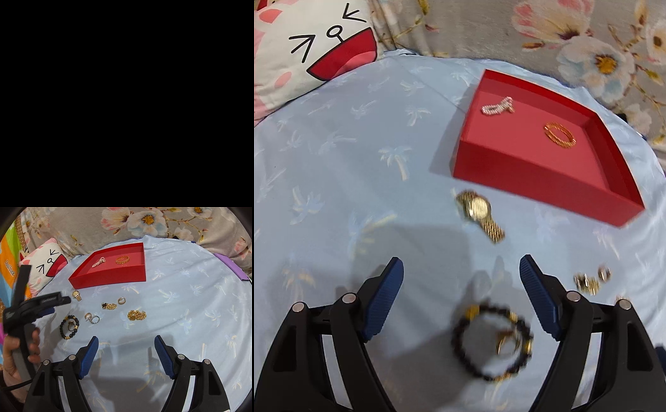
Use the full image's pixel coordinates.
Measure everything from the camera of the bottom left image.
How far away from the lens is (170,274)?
9.65 inches

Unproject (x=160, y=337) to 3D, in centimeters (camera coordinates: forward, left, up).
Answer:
(10.6, -3.9, -2.8)

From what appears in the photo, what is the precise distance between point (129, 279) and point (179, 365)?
22.7cm

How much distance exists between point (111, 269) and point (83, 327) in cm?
15.3

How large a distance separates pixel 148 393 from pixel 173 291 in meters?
0.21

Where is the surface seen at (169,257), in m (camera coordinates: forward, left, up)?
(0.306, -0.167, 0.216)

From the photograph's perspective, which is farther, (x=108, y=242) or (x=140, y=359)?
(x=108, y=242)

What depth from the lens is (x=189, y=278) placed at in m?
0.22

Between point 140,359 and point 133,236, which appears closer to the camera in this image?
point 140,359

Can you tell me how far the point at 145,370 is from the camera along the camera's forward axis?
0.400 ft

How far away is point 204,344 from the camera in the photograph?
11.9cm

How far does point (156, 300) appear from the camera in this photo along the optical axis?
0.20m

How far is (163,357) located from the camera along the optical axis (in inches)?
3.29

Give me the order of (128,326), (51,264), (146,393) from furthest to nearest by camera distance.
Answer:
(51,264), (128,326), (146,393)

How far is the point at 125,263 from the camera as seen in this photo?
33.3cm

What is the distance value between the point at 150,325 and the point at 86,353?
0.387 feet

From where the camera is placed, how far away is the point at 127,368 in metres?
0.13
